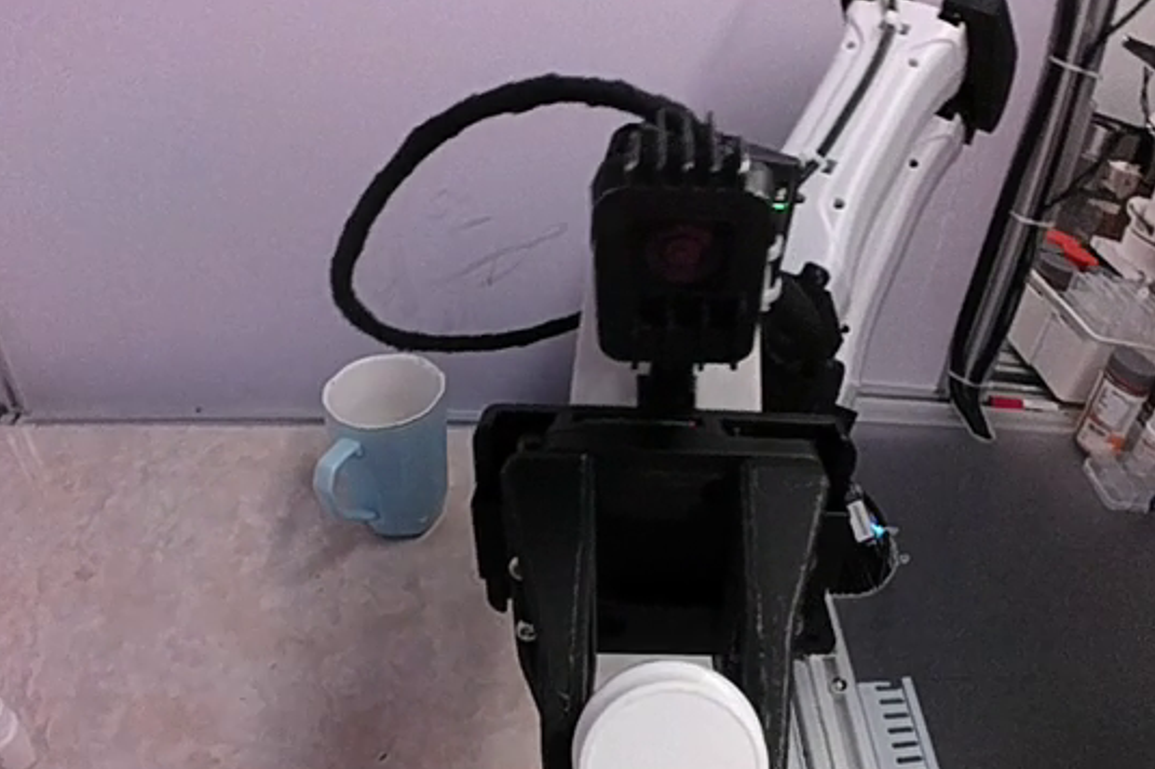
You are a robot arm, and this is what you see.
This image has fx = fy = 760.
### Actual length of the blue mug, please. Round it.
I'd guess 0.12 m.

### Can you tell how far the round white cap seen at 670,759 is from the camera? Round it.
About 0.11 m.

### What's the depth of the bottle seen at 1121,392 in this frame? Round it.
Depth: 0.64 m.

